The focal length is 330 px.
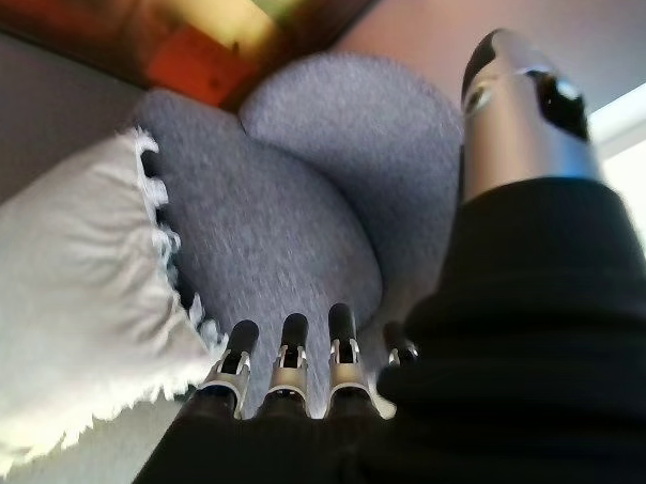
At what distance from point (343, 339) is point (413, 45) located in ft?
3.72

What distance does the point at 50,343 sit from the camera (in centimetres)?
36.1

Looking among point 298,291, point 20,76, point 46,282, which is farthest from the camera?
point 20,76

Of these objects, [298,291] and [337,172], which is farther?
[337,172]

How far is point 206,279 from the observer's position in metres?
0.46

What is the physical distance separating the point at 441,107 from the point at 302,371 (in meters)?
0.85

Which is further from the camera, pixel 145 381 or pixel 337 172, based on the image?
pixel 337 172

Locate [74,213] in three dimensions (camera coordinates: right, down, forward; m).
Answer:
(-0.313, -0.036, 0.399)

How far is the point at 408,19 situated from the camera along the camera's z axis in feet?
3.36

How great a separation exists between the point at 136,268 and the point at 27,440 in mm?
279

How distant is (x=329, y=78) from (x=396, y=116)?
0.697ft

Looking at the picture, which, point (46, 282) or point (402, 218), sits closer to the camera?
point (46, 282)

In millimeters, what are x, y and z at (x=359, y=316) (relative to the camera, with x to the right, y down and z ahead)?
(74, 154, 668)

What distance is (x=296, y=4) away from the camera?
3.296 ft

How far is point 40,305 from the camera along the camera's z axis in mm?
367

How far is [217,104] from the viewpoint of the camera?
4.011 ft

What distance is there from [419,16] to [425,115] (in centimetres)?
43.2

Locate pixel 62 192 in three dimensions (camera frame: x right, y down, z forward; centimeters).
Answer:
(-33.4, -6.3, 40.6)

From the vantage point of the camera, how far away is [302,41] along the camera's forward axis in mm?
1123

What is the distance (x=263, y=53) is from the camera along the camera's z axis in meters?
1.11

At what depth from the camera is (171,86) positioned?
1084mm

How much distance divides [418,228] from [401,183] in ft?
0.41

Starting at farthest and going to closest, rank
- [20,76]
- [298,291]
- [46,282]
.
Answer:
[20,76] → [298,291] → [46,282]
